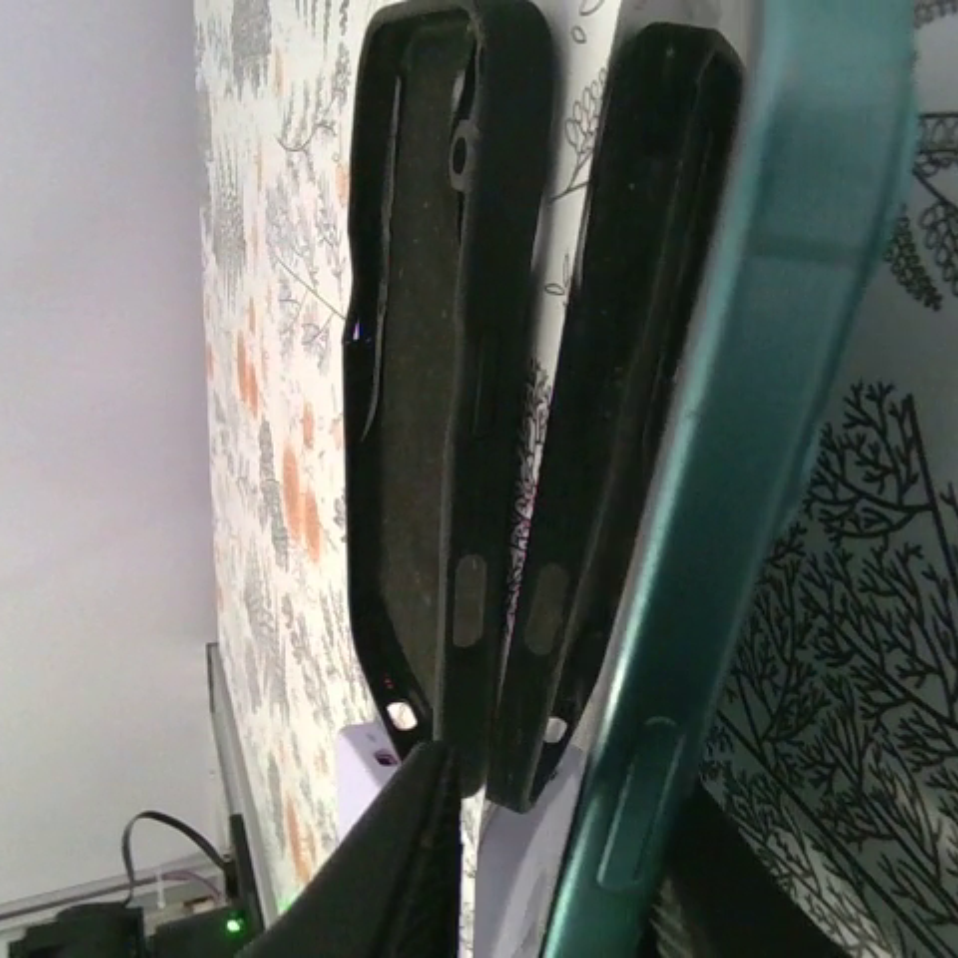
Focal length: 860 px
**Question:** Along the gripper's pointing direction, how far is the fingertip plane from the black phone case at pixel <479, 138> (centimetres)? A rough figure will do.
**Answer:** 6

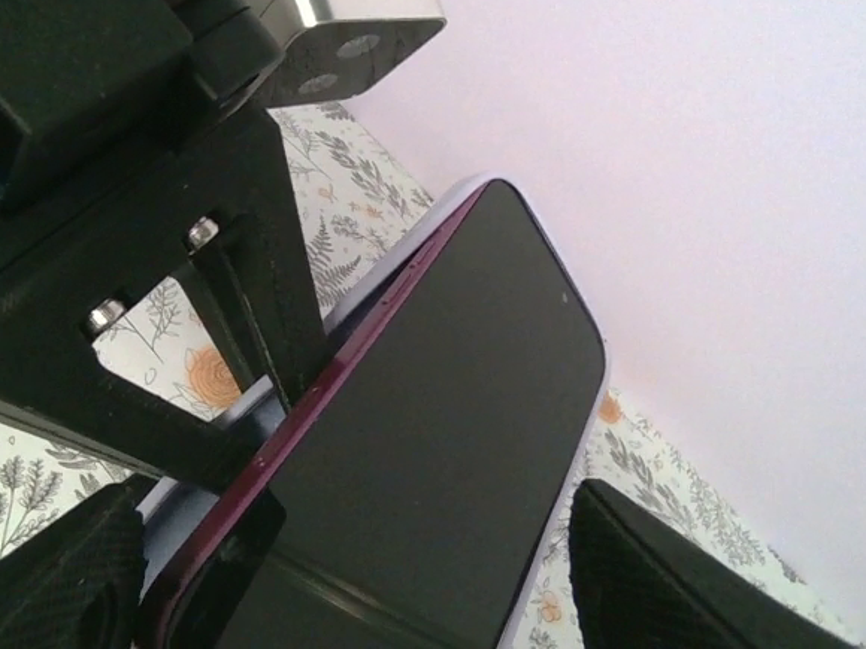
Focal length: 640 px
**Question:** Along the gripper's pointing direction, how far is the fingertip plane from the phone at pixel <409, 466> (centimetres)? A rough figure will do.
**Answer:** 3

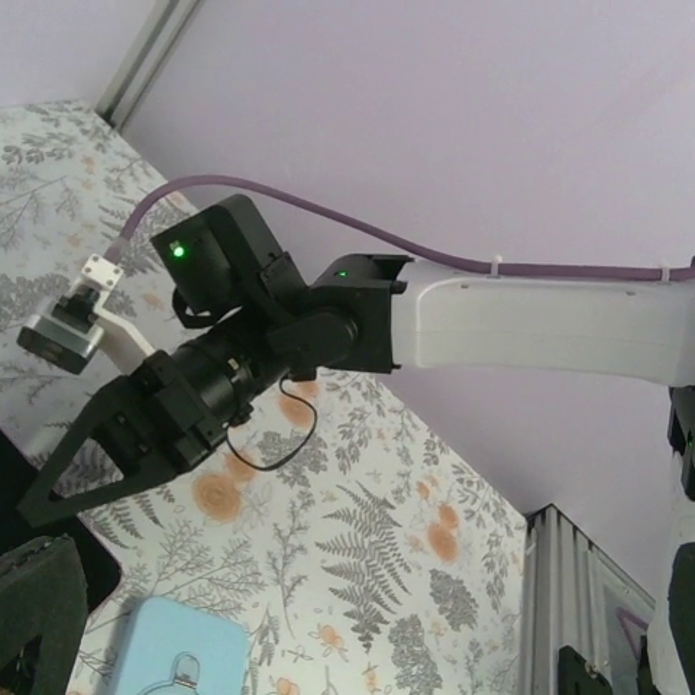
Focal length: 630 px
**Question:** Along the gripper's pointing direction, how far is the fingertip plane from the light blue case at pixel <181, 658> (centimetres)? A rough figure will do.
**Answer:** 18

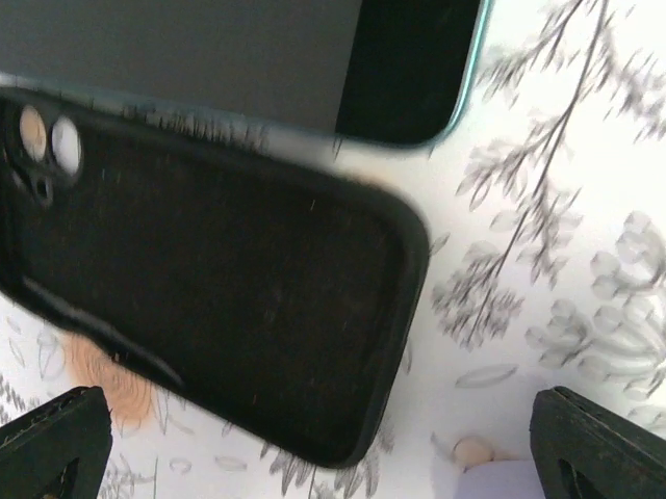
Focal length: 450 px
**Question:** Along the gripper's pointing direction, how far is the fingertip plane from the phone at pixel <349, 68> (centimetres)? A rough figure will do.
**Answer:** 3

